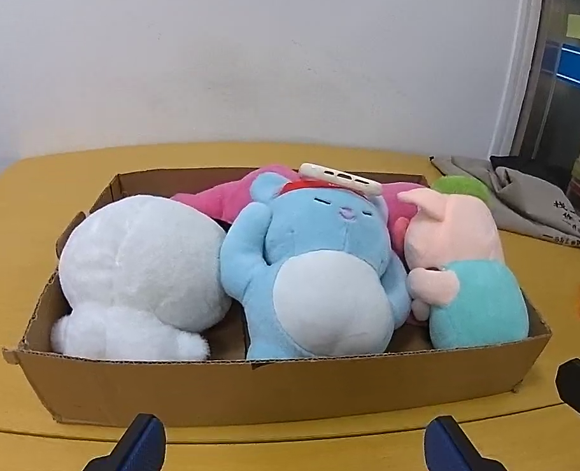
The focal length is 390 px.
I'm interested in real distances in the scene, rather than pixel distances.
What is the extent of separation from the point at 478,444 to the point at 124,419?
11.65 inches

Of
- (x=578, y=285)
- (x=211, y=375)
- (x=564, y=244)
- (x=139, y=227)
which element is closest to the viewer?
(x=211, y=375)

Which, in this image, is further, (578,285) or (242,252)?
(578,285)

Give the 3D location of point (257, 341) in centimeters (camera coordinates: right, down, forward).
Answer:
(-2.5, 8.1, 29.4)

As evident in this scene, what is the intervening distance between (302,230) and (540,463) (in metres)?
0.297

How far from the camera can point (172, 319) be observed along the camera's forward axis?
0.946 ft

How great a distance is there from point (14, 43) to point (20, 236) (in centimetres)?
59.8

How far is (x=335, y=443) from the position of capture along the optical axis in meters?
0.272

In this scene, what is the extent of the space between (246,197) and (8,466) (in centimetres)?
35.6

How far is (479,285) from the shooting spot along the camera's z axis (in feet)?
0.989

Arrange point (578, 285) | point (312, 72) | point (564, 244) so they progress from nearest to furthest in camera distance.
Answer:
point (578, 285) < point (564, 244) < point (312, 72)

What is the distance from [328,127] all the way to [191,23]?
0.425 meters

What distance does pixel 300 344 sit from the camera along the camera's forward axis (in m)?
0.281

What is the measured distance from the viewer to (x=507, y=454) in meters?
0.263

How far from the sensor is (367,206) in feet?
1.101

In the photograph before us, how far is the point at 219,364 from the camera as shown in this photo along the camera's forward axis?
233 mm

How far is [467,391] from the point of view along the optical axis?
30.4 centimetres

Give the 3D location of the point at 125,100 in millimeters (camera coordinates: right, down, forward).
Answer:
(-396, -345, 866)

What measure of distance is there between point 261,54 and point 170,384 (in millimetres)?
815

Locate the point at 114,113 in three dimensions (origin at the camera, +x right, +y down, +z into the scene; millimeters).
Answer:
(-427, -319, 877)

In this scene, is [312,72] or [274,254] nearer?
[274,254]

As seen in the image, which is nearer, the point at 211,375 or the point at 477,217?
the point at 211,375

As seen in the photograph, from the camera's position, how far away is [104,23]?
2.486ft
